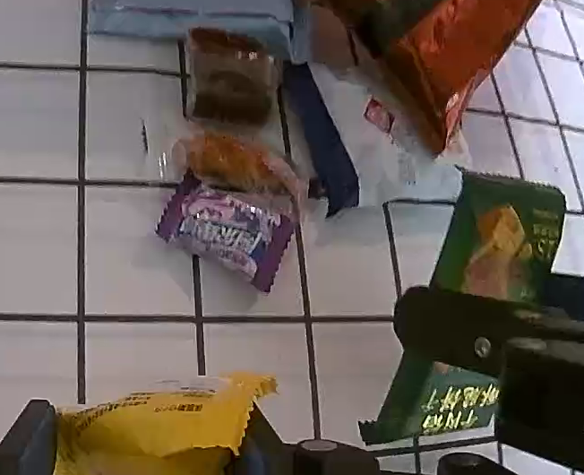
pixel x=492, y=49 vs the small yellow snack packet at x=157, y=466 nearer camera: The small yellow snack packet at x=157, y=466
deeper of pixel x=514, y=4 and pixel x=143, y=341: Pixel x=514, y=4
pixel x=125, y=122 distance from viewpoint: 23.1cm
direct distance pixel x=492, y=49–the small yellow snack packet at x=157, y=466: 20.4cm
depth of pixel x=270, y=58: 23.4cm
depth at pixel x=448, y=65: 24.5cm
